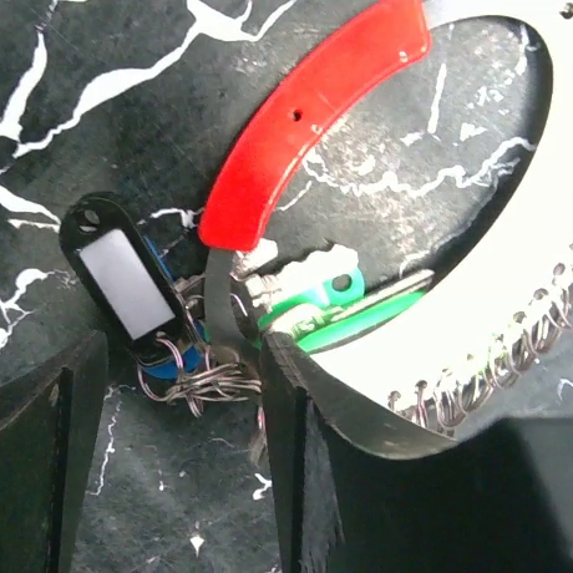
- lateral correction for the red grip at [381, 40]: right
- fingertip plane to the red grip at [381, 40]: 48 millimeters
